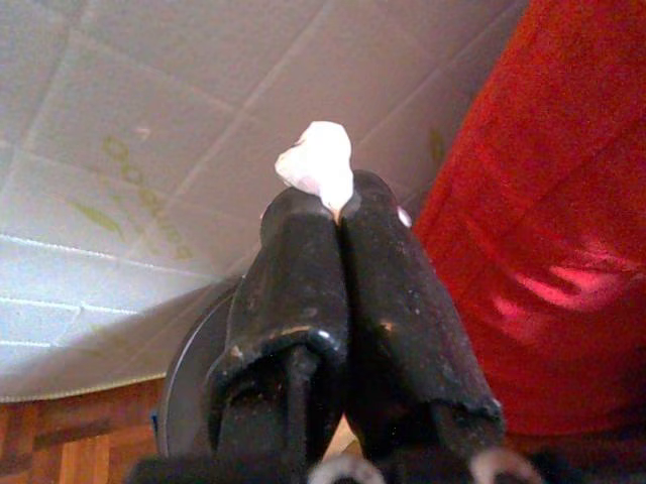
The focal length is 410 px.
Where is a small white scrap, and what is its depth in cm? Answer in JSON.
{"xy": [318, 166], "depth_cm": 7.5}
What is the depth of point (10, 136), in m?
0.267
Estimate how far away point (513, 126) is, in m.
0.206
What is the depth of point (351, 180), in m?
0.079
